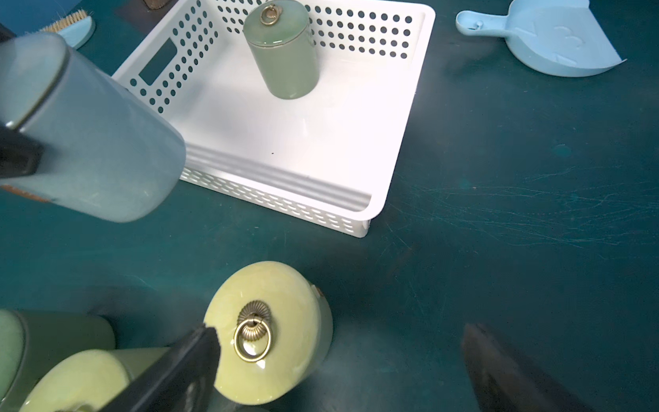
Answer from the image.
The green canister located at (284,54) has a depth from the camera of 31cm.
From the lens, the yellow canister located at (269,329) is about 18cm away.
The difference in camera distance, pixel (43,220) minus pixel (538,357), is 11cm.
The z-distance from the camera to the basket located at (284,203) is 26cm.
